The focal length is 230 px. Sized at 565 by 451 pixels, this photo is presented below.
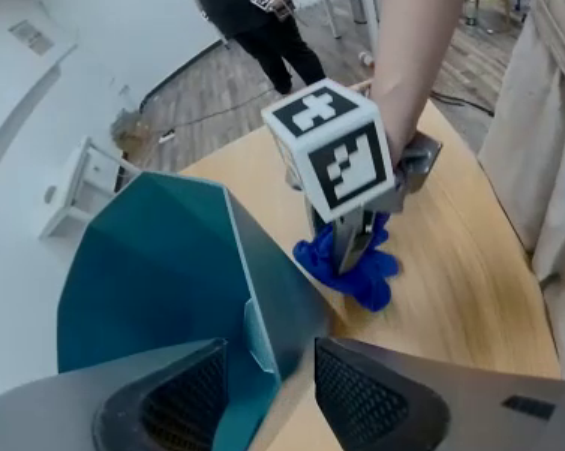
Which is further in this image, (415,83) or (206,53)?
(206,53)

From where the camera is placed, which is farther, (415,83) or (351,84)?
(351,84)

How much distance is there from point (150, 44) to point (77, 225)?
2794 millimetres

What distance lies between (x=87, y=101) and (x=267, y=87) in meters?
2.433

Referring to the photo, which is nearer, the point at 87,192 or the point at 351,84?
the point at 351,84

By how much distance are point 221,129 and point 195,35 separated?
2.150 metres

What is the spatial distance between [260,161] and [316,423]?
536 mm

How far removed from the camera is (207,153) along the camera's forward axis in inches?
75.41

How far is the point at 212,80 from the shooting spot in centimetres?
248.5

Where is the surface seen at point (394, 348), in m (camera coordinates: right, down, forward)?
(0.168, 0.181, 0.292)

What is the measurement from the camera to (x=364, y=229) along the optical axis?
0.216 meters

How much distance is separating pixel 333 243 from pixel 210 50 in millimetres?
3981

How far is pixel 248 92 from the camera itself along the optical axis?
2045mm

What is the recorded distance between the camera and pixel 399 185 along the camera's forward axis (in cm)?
18.5

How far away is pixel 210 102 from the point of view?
2257mm

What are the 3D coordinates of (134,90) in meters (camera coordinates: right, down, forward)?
(-2.417, -2.247, 3.001)

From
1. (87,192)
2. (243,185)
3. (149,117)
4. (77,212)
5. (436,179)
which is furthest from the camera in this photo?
(149,117)

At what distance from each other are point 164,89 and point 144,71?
42.6 centimetres

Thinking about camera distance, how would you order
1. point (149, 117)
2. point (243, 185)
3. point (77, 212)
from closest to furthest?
point (243, 185)
point (77, 212)
point (149, 117)

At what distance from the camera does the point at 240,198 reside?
19.92 inches

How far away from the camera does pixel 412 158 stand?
0.216 meters

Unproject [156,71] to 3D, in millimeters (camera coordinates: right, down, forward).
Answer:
(-1959, -2458, 2891)

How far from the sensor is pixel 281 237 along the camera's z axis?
431 mm
